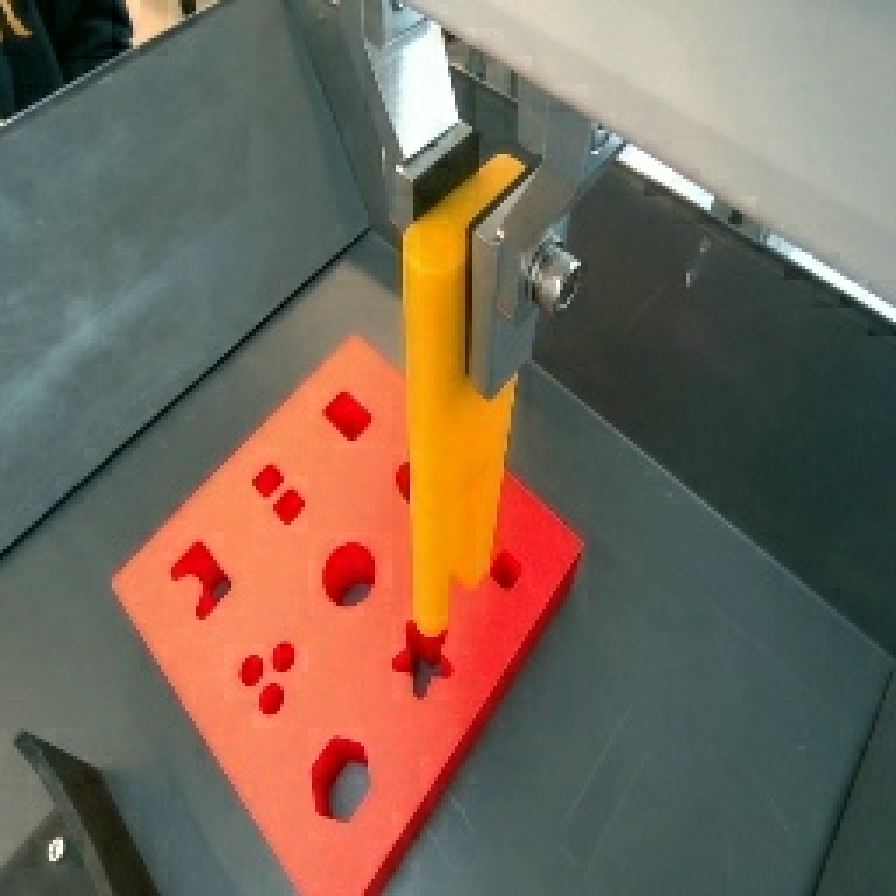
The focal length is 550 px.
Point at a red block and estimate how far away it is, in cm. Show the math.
Location: (274, 603)
Endpoints: (200, 487), (470, 742)
Size in pixels = sqrt((470 - 200)^2 + (742 - 487)^2) = 371 px
Real size: about 23.1 cm
Depth = focal length * real size / size in pixels = 550 * 23.1 / 371 = 34.2 cm
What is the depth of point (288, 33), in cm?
51.2
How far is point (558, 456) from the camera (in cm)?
45.5
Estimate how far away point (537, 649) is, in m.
0.385
